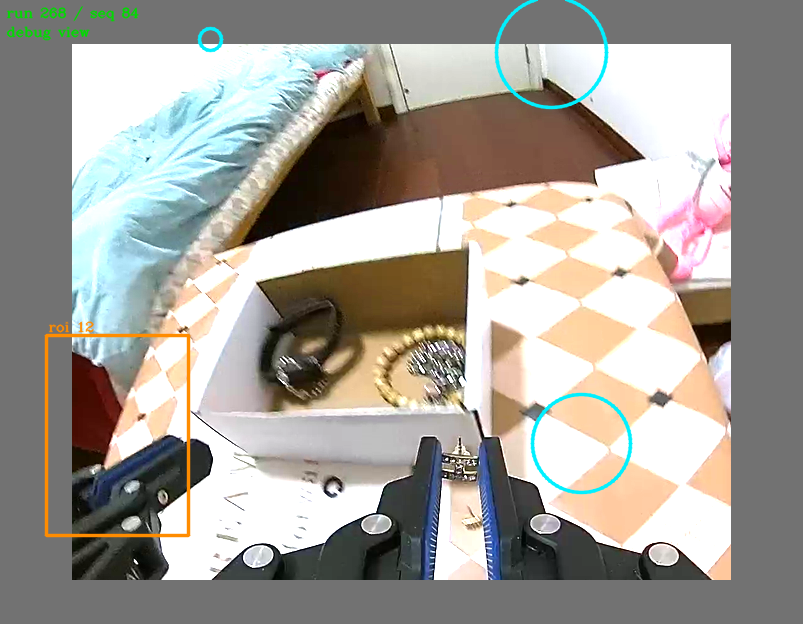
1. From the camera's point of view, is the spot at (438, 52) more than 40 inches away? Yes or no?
yes
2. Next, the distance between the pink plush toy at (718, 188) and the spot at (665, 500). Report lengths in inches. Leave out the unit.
28.6
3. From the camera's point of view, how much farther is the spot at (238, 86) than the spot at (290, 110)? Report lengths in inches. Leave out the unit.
17.0
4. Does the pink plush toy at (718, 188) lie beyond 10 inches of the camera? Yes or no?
yes
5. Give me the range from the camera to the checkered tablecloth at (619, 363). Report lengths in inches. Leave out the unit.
9.0
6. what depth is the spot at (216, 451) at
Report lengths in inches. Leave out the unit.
11.0
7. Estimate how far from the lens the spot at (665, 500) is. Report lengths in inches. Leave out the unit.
6.2
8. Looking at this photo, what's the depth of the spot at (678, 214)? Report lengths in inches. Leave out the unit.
25.2
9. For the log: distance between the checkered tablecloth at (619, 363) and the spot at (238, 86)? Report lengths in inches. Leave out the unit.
73.4
